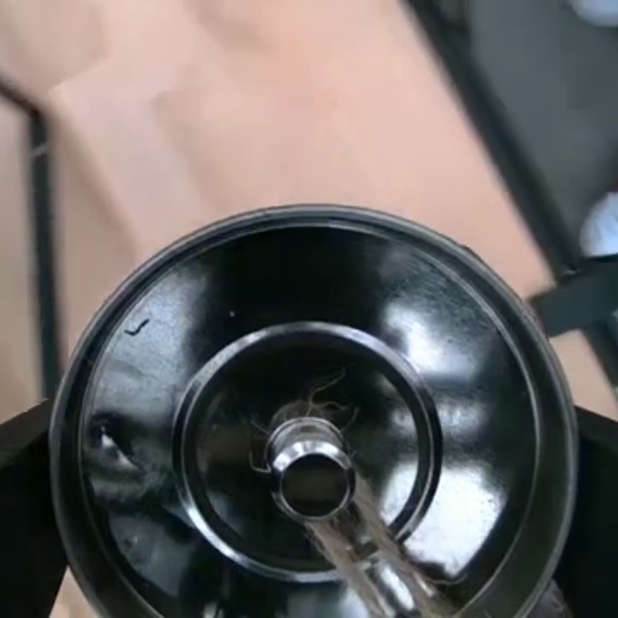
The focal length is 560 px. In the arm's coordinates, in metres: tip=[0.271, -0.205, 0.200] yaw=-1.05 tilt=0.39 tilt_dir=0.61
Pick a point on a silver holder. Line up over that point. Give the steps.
Silver holder: at (311, 421)
Going straight down, the gripper lands at: (303, 411)
Error right in the picture: about 0.000 m
Error up in the picture: about 0.001 m
Picture right, in the arm's axes = (cos(yaw), sin(yaw)) = (cos(-1.05), sin(-1.05)) = (0.498, -0.867)
Picture up, in the arm's axes = (-sin(yaw), cos(yaw)) = (0.867, 0.498)
Move = error right * picture right + error up * picture up = 0.000 * (0.498, -0.867) + 0.001 * (0.867, 0.498) = (0.001, 0.000) m
Goal = tip + move = (0.271, -0.205) + (0.001, 0.000) = (0.272, -0.205) m
Distance to move = sqrt(0.001^2 + 0.000^2) = 0.001 m
Lined up already (within 0.02 m)? 0.001 < 0.02, so yes
